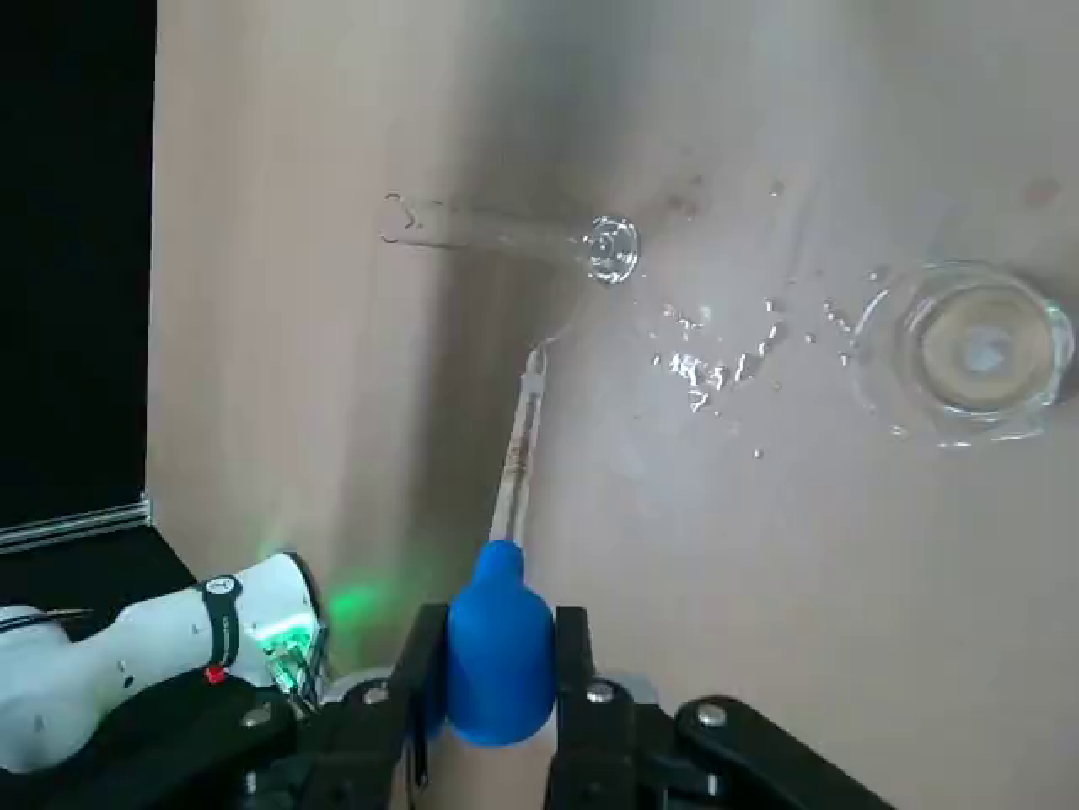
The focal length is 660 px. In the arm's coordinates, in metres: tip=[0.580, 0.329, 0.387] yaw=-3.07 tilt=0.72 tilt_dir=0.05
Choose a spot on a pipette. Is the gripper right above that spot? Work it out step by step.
Pipette: pixel (499, 648)
Where the gripper would land: (901, 442)
Error right in the image ≈ 0.016 m, ignoring height (the point only appears left of the landing spot because of the viewpoint)
Error up in the image ≈ 0.009 m, ignoring height (the point only appears below the landing spot because of the viewpoint)
Image right, in the arm's axes = (cos(yaw), sin(yaw)) = (cos(-3.07), sin(-3.07)) = (-0.997, -0.072)
Image up, in the arm's axes = (-sin(yaw), cos(yaw)) = (0.072, -0.997)
Move = error right × image right + error up × image up = 0.016 × (-0.997, -0.072) + 0.009 × (0.072, -0.997) = (-0.015, -0.010) m
Target = tip + move = (0.580, 0.329) + (-0.015, -0.010) = (0.565, 0.319) m
Length of the move = √((-0.015)² + (-0.010)²) = 0.018 m
Lined up (within 0.02 m)? 0.018 < 0.02, so yes
